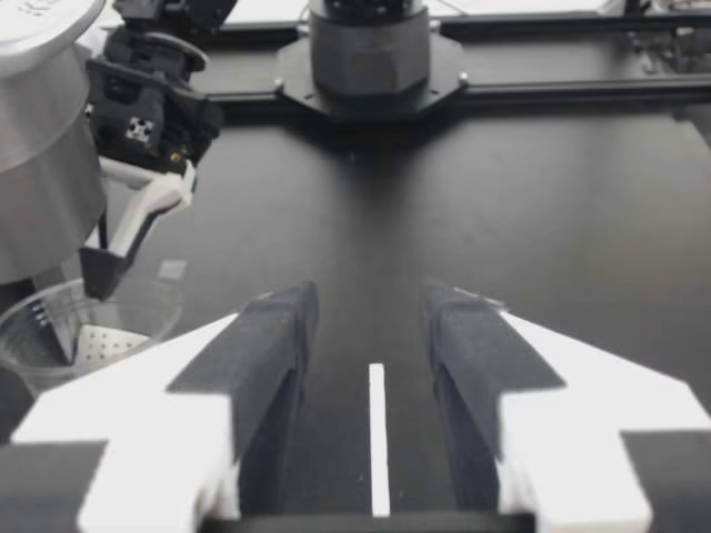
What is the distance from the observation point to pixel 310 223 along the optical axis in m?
0.59

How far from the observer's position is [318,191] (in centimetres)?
62.1

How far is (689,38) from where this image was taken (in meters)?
0.84

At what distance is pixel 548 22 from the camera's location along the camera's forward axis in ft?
2.71

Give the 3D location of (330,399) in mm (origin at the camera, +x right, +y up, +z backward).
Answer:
(-31, -90, -465)

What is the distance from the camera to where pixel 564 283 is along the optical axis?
536mm

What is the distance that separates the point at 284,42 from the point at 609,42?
37.4cm

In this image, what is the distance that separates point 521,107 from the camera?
0.71 metres

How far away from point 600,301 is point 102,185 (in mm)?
363

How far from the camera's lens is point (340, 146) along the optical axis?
0.67m

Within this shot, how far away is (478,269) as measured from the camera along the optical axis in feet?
1.80

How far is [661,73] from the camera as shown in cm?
76.8

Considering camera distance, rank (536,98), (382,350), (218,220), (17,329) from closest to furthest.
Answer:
(17,329) < (382,350) < (218,220) < (536,98)

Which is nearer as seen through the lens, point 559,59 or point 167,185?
point 167,185

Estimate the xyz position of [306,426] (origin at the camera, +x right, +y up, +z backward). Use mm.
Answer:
(-46, -105, -450)

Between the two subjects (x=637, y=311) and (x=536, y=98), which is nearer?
(x=637, y=311)

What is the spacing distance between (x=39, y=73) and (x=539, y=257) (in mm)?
404

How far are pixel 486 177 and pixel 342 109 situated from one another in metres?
0.16

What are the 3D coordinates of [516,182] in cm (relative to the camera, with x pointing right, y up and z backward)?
(12.2, 7.1, -62.5)

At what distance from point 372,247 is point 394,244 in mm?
18

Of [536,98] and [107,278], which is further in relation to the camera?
[536,98]

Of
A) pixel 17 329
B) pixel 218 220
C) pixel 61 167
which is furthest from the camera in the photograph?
pixel 218 220

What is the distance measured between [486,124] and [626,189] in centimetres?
15.1
